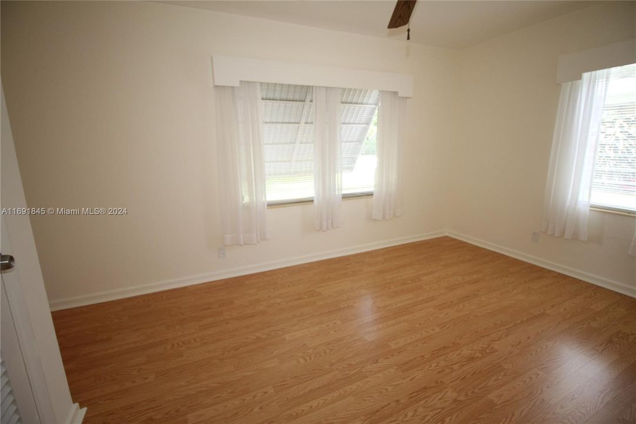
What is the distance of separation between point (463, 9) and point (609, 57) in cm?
130

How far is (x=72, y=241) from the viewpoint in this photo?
2.52 metres

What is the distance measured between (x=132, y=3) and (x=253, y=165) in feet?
5.31

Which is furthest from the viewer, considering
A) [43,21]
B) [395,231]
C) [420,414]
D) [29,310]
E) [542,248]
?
[395,231]

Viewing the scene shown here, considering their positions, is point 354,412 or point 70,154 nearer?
point 354,412

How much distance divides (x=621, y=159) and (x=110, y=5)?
4.54m

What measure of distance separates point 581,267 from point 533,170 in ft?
3.63

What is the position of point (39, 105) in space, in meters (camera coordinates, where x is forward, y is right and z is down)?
(2.26, -2.19, -0.84)

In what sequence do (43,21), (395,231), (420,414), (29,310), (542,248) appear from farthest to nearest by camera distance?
(395,231) → (542,248) → (43,21) → (420,414) → (29,310)

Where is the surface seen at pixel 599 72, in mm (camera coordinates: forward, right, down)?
(2566, 2510, -1247)

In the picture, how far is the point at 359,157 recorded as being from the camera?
143 inches

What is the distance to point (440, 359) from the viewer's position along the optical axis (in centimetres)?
188

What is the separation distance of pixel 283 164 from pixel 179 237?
4.32 ft

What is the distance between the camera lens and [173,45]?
8.32 ft

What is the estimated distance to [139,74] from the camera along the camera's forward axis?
2482 mm

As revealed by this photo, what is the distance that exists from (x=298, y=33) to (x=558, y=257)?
3.62m

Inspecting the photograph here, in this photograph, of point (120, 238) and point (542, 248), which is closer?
point (120, 238)

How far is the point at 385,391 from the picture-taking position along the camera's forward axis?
1.65m

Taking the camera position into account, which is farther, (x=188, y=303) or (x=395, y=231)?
(x=395, y=231)

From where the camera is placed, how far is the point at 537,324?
7.26ft

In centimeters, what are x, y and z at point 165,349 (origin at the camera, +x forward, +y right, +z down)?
(203, -108, 97)

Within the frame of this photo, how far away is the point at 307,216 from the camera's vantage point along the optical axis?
11.2 ft

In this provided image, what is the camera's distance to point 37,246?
96.1 inches
